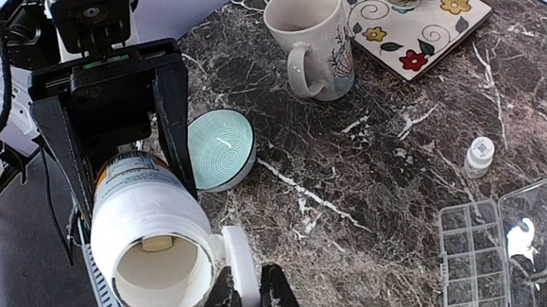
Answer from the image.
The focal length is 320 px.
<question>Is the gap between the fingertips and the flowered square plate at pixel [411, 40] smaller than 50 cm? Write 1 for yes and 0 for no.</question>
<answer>1</answer>
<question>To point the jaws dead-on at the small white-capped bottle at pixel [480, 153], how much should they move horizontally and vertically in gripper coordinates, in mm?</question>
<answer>right 224 / down 60</answer>
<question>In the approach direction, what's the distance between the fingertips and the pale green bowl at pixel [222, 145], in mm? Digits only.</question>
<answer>306</answer>
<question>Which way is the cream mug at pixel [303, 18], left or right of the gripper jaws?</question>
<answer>right</answer>
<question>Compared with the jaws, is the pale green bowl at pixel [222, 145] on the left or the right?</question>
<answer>left</answer>
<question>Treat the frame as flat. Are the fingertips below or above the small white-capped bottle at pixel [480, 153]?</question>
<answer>below</answer>
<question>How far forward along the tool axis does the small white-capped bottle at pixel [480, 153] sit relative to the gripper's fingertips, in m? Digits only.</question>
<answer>0.158</answer>
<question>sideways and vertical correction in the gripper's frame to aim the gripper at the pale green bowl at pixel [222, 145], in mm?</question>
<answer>left 38 / down 135</answer>
